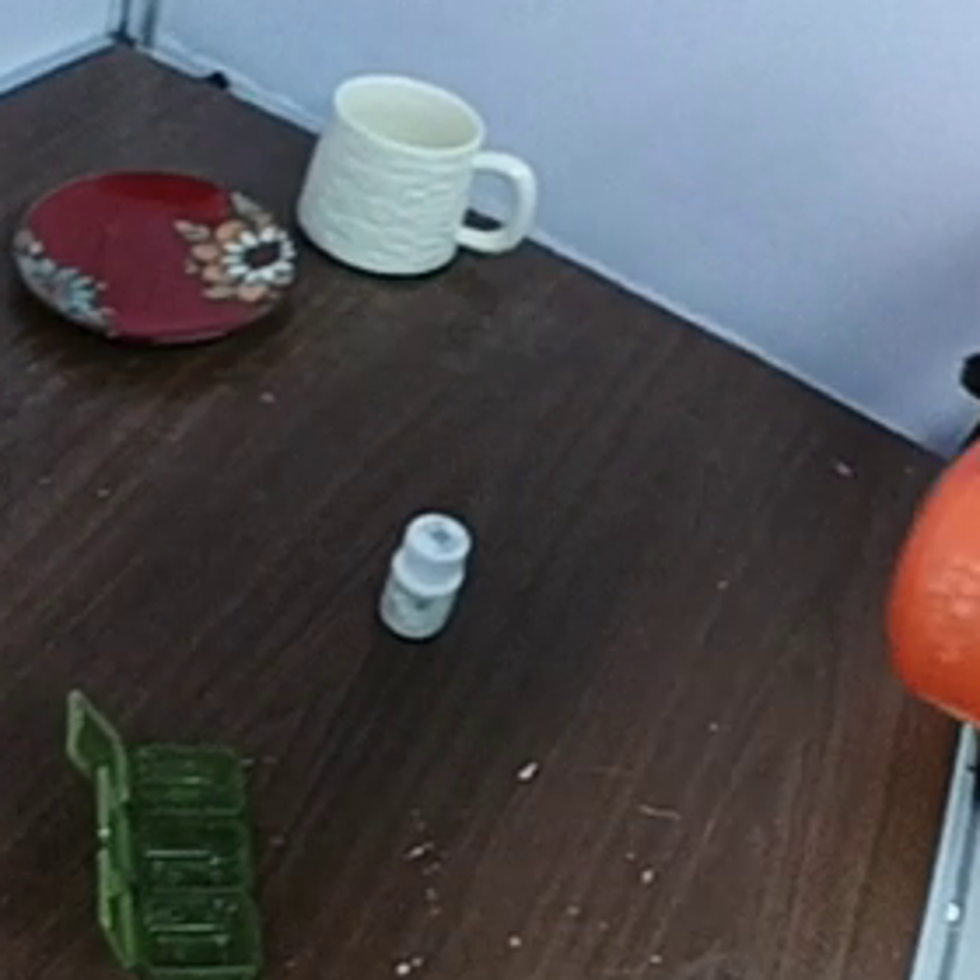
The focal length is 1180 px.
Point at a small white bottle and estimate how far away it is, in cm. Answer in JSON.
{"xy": [432, 565], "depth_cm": 47.2}
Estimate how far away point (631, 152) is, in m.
0.768
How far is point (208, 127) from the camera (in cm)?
74.5
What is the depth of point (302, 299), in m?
0.644
